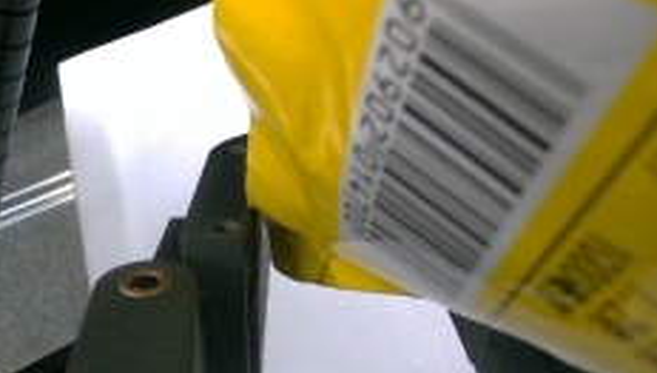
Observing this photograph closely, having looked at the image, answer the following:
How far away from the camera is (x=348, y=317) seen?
0.23 m

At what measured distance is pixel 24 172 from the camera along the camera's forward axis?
48.52 inches

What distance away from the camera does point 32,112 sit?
131.7 cm

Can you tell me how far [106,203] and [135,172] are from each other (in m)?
0.02

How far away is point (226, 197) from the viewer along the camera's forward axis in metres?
0.09

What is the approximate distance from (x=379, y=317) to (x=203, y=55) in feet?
0.60

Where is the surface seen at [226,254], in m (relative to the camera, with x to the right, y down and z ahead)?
(-0.013, 0.009, 0.081)

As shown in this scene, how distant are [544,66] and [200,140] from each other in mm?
265

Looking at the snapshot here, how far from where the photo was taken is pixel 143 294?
7.1 centimetres

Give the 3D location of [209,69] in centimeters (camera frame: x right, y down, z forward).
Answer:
(-6.5, -6.3, 32.9)

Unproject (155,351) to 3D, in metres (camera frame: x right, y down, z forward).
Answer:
(-0.018, 0.017, 0.063)

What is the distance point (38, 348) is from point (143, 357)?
1066 millimetres

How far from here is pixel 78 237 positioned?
1114 millimetres

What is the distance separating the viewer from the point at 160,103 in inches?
12.61

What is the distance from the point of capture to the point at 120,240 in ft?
0.90

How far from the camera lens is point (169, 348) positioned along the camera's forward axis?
63 mm
